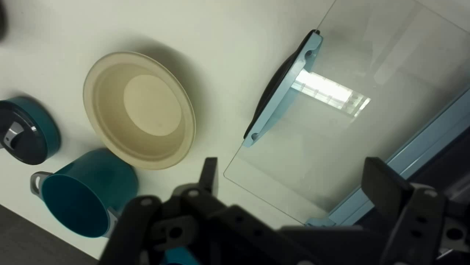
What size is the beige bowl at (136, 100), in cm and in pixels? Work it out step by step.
Real size ≈ 15.6 cm
Edge pixels: (101, 58), (178, 162)
Size in the image = √((178 − 101)² + (162 − 58)²) = 129 px
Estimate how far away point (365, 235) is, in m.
0.09
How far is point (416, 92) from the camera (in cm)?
27.5
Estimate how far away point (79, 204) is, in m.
0.44
